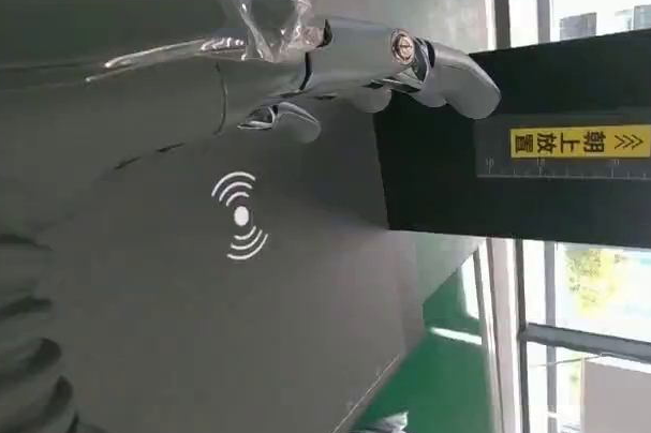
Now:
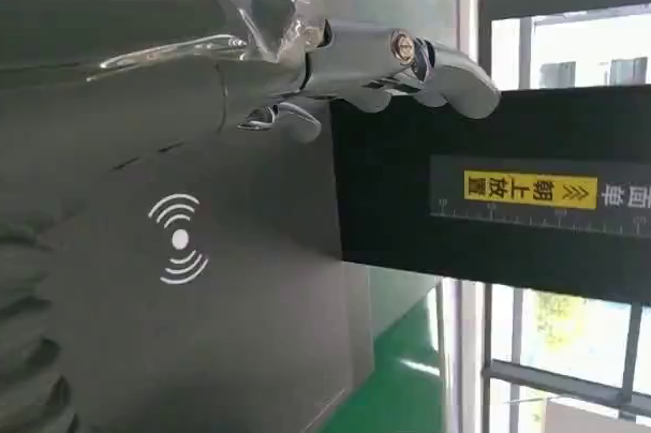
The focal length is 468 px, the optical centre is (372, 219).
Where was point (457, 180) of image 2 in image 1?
[503, 139]
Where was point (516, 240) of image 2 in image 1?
[568, 195]
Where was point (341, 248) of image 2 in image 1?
[388, 217]
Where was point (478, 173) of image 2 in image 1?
[525, 130]
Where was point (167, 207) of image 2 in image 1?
[228, 185]
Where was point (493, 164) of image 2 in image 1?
[539, 121]
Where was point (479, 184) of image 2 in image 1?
[527, 141]
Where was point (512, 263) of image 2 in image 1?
[564, 217]
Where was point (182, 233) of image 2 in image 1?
[243, 209]
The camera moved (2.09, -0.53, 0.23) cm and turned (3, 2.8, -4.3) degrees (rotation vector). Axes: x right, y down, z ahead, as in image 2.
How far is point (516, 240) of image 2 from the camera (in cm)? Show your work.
Same point in image 1: (568, 195)
Lens distortion: small
Without the rotation = (568, 195) rotated by (-3, -2.8, 4.3) degrees = (542, 233)
Shift in x = 542 − 516 = 26 px
Pixels from centre = 542 − 372 = 170 px
Depth = (focal length × move right − pixels from centre × move ahead) ÷ shift = (468 × 2.09 − 170 × 0.23) ÷ 26 = (978.12 − 39.1) ÷ 26 = 939.02 ÷ 26 = 36.1 cm
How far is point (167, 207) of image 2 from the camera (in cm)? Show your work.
Same point in image 1: (228, 185)
Lens distortion: small
Without the rotation = (228, 185) rotated by (-3, -2.8, 4.3) degrees = (205, 197)
Shift in x = 205 − 167 = 38 px
Pixels from centre = 205 − 372 = -167 px
Depth = (focal length × move right − pixels from centre × move ahead) ÷ shift = (468 × 2.09 − (-167) × 0.23) ÷ 38 = (978.12 − (-38.41)) ÷ 38 = 1016.53 ÷ 38 = 26.8 cm
